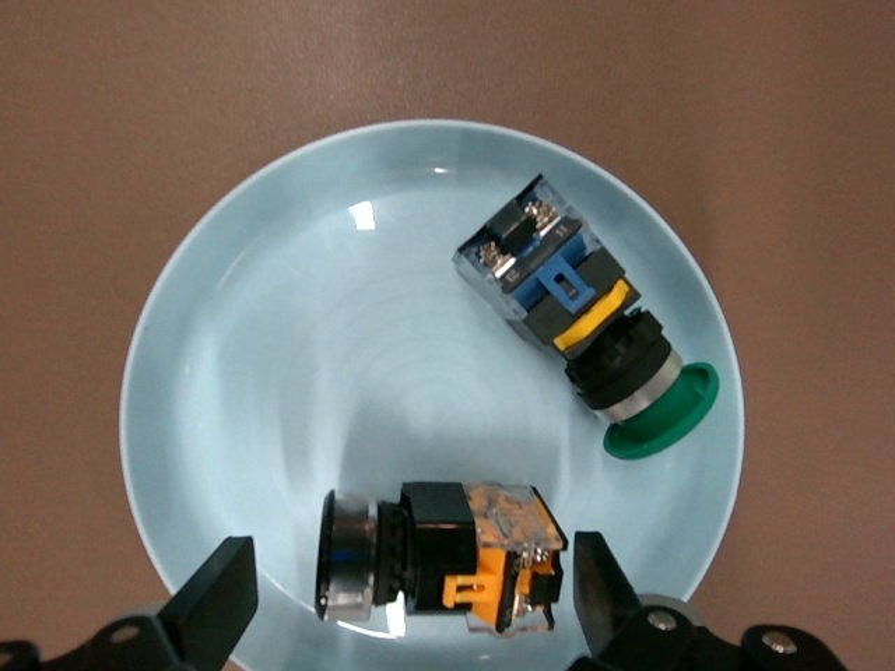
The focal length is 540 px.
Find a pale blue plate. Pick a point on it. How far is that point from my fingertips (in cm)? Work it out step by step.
Where the fingertips would meet: at (417, 546), depth: about 16.4 cm
Pale blue plate: at (315, 352), depth: about 17.6 cm
Forward = object depth - fingertip depth = 17.6 - 16.4 = 1.2 cm
Right of the fingertips: about -3.4 cm
Down from the fingertips: about -5.9 cm
Straight-line distance = sqrt(forward^2 + right^2 + down^2) = sqrt(1.2^2 + (-3.4)^2 + (-5.9)^2) = 6.9 cm
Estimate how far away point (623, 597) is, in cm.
11.5
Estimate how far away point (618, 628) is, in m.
0.112
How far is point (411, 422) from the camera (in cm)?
17.8
